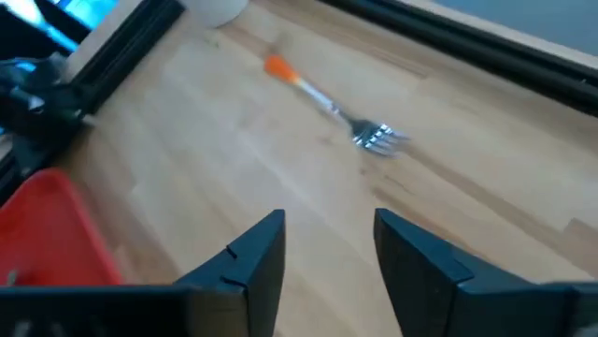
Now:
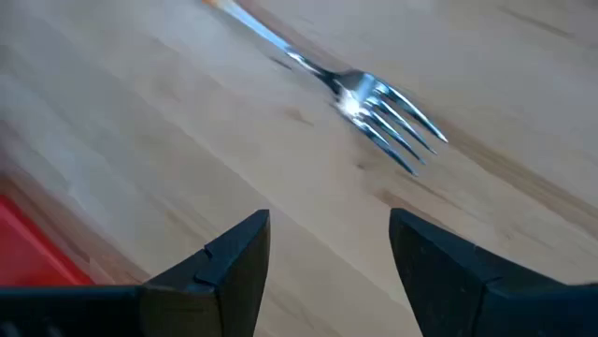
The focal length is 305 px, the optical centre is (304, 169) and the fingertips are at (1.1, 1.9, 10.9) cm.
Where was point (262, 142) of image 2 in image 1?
[300, 157]
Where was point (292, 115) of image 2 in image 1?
[324, 141]
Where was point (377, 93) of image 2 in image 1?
[378, 131]
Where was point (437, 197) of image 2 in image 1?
[407, 191]
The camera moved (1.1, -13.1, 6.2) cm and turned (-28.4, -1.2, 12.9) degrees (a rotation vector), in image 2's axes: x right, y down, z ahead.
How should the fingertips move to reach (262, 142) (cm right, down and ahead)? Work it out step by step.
Same point in image 1: (300, 157)
Lens distortion: small
Corrected for the turn = (300, 157) rotated by (28.4, 1.2, -12.9) degrees = (284, -9)
Parallax in y = -9 - 142 = -151 px
Pixels from centre = -9 - 169 = -178 px
Depth = (focal length * move down - pixels from centre * move ahead) / parallax = (305 * (-13.1) - (-178) * 6.2) / (-151) = (-3995.5 - (-1103.6)) / (-151) = -2891.9 / (-151) = 19.2 cm
Right of the camera = (x - centre x) * depth / focal length = (262 - 304) * 19.2 / 305 = -2.6 cm
Down from the camera = (y - centre y) * depth / focal length = (142 - 169) * 19.2 / 305 = -1.7 cm
Offset = (right, down, depth) - fingertips = (-2.6, -1.7, 19.2) - (1.1, 1.9, 10.9) = (-3.7, -3.6, 8.3) cm
Between the fingers? no
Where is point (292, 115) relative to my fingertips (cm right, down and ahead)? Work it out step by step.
Same point in image 1: (324, 141)
Lens distortion: small
Corrected for the turn = (324, 141) rotated by (28.4, 1.2, -12.9) degrees = (307, -39)
Parallax in y = -39 - 115 = -154 px
Pixels from centre = -39 - 169 = -208 px
Depth = (focal length * move down - pixels from centre * move ahead) / parallax = (305 * (-13.1) - (-208) * 6.2) / (-154) = (-3995.5 - (-1289.6)) / (-154) = -2705.9 / (-154) = 17.6 cm
Right of the camera = (x - centre x) * depth / focal length = (292 - 304) * 17.6 / 305 = -0.7 cm
Down from the camera = (y - centre y) * depth / focal length = (115 - 169) * 17.6 / 305 = -3.1 cm
Offset = (right, down, depth) - fingertips = (-0.7, -3.1, 17.6) - (1.1, 1.9, 10.9) = (-1.8, -5.0, 6.7) cm
Between the fingers? no
